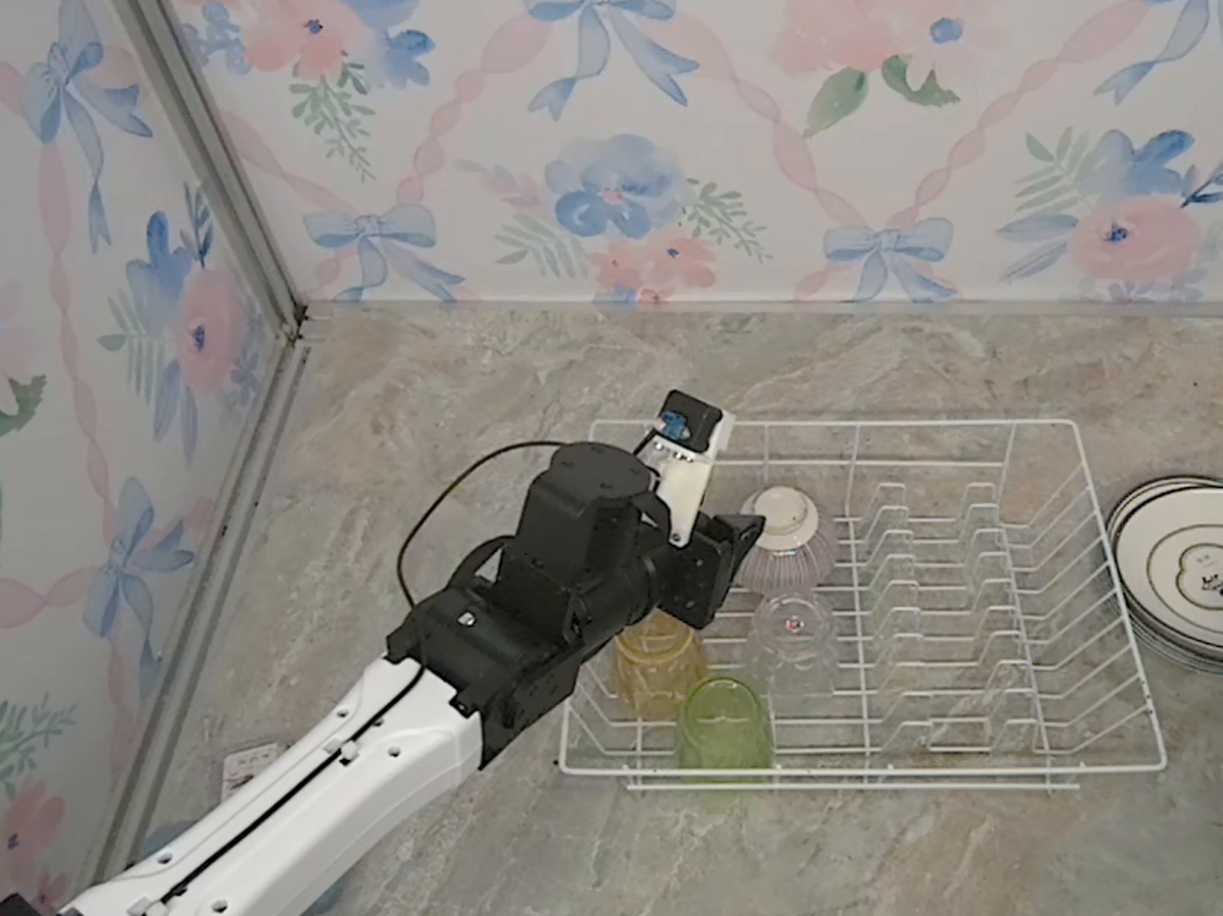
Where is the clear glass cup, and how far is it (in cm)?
(792, 636), 85.4 cm
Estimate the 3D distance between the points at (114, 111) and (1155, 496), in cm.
100.5
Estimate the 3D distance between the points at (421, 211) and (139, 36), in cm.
30.3
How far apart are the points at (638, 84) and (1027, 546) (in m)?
0.580
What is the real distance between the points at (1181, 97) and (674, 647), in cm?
72.4
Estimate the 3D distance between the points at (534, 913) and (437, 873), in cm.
8.5
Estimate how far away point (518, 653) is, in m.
0.556
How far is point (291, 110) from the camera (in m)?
1.064
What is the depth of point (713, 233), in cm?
119.2
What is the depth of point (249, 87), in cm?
103.8
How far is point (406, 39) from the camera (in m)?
1.008
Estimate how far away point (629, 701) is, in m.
0.891
